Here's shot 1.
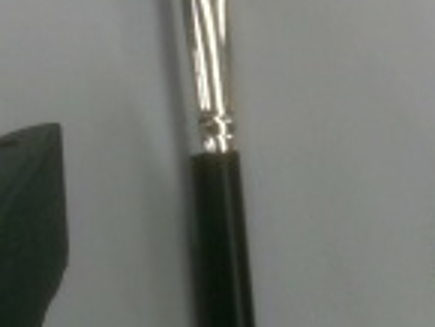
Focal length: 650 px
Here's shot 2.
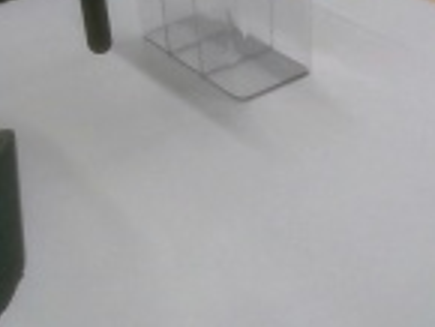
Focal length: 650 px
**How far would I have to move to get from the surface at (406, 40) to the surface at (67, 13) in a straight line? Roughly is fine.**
26 cm.

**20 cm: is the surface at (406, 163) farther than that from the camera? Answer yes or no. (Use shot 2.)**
Yes.

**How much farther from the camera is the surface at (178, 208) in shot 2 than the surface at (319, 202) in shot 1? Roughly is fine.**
14 cm.

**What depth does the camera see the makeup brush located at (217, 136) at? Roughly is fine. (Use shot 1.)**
16 cm.

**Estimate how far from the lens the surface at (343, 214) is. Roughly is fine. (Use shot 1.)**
19 cm.

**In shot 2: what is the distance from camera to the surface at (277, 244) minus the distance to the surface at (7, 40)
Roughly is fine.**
-18 cm.

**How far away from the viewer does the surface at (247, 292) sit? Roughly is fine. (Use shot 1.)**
16 cm.

